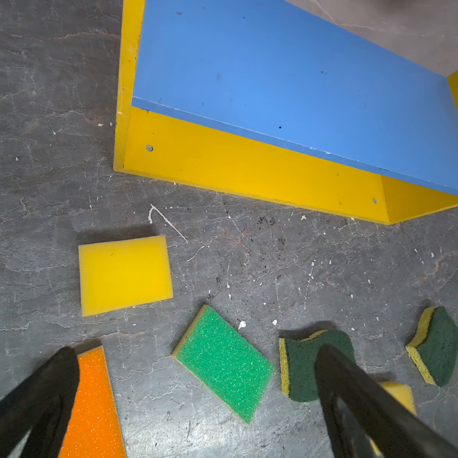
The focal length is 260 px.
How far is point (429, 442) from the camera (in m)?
0.06
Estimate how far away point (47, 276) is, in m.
0.29
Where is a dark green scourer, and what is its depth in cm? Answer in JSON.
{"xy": [296, 369], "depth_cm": 32.9}
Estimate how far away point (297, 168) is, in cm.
43.9
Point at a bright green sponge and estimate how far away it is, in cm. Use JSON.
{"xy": [223, 361], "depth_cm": 30.6}
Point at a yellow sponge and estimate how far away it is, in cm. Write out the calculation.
Location: (125, 274)
Endpoints: (80, 281), (170, 270)
Size in the image = √((170 - 80)² + (281 - 270)²) = 91 px
Real size ≈ 9.7 cm
Depth = focal length × real size / size in the image = 260 × 9.7 / 91 = 27.7 cm
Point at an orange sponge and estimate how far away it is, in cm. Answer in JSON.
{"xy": [90, 404], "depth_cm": 25.4}
